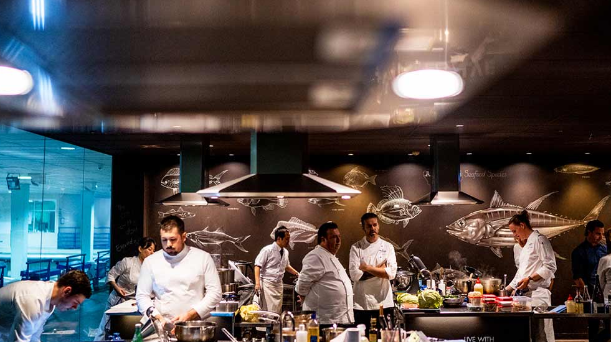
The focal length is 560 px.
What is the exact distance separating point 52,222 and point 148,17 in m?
5.15

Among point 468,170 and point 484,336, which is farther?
point 468,170

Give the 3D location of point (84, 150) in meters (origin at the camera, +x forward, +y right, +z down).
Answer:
(8.20, -3.19, -0.29)

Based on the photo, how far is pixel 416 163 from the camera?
8.88 metres

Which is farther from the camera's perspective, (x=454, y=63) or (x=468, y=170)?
(x=468, y=170)

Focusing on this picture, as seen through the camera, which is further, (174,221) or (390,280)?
(390,280)

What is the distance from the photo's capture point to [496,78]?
4004 mm

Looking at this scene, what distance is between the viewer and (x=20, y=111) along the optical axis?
519 centimetres

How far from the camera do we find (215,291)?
15.0 ft

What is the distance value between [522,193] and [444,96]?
16.5 ft

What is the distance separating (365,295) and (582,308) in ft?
7.09

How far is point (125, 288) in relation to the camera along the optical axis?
715cm

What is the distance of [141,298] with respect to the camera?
4576 millimetres

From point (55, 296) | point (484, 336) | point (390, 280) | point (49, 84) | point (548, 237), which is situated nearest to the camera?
point (55, 296)

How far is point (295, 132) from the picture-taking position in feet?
16.1

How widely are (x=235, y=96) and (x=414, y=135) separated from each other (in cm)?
296

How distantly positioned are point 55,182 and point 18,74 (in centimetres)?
358

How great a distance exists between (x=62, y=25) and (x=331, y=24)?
4.58ft

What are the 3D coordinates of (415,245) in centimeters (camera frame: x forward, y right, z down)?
(875, 171, 117)

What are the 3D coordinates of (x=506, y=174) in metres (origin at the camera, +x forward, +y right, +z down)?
(8.79, 3.15, 0.05)

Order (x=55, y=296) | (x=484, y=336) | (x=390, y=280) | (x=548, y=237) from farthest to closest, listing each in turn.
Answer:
(x=548, y=237) > (x=390, y=280) > (x=484, y=336) > (x=55, y=296)

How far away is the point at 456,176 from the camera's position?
22.7 feet

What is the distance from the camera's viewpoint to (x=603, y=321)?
619cm
